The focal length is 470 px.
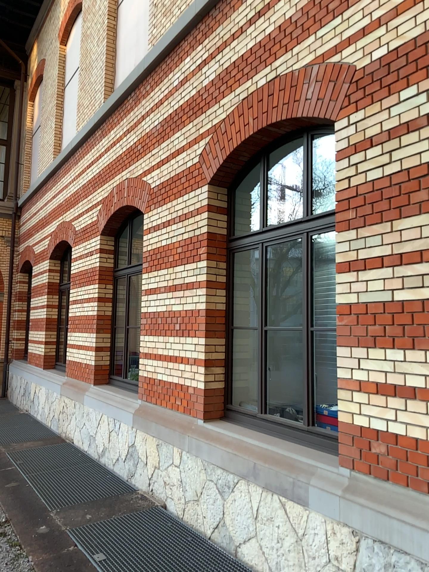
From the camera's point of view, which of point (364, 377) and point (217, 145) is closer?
point (364, 377)

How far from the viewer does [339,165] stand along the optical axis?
3.28 meters

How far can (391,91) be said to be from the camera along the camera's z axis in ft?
9.68

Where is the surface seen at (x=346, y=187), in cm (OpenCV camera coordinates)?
(90, -62, 320)

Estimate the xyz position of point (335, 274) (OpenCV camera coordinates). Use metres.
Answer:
(0.82, -0.03, 3.20)

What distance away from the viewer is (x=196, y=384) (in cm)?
475

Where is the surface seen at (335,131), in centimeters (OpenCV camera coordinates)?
(88, -107, 341)

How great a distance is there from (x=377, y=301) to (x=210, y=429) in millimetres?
2175

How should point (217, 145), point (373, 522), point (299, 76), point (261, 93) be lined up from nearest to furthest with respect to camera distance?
point (373, 522) → point (299, 76) → point (261, 93) → point (217, 145)

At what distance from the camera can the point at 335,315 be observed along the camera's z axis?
319cm

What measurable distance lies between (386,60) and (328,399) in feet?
8.21

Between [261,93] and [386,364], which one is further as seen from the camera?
[261,93]

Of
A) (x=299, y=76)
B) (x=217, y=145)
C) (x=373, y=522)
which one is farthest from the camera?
(x=217, y=145)

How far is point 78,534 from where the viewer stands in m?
4.11

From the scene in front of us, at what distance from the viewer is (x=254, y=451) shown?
373 centimetres

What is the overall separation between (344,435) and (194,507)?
1955 mm

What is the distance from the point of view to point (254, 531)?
3574mm

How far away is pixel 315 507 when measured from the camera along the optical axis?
3.09 meters

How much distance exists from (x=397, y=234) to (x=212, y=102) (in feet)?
9.00

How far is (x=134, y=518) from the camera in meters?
4.35

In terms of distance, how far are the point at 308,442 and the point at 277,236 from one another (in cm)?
175

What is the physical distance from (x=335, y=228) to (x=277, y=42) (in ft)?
6.02

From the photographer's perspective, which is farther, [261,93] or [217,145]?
[217,145]
